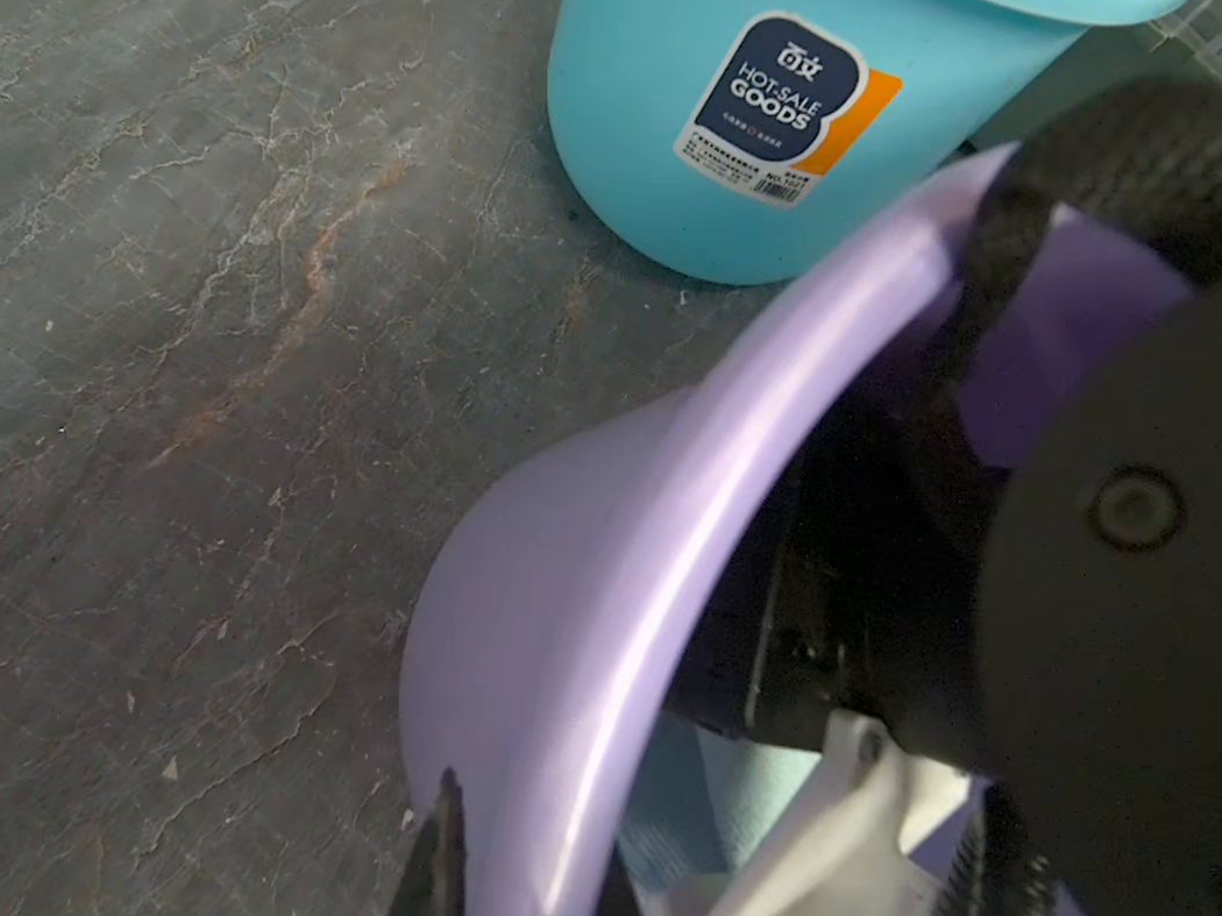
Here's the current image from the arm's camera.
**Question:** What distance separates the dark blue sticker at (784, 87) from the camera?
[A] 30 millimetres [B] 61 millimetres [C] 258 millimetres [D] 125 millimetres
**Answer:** [C]

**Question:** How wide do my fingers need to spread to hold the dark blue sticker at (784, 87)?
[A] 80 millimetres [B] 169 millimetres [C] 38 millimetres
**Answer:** [C]

